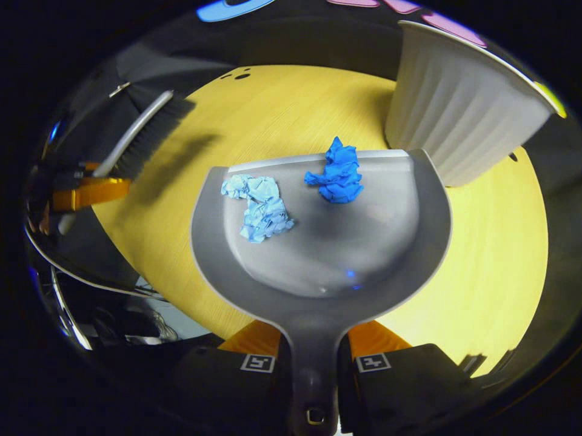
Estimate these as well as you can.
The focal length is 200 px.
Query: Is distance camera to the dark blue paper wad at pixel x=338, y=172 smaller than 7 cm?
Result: no
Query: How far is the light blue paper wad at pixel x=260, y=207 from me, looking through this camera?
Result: 16.5 cm
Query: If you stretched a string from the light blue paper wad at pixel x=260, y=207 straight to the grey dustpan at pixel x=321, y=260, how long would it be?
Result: 7.1 cm
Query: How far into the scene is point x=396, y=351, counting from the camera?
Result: 5.7 cm
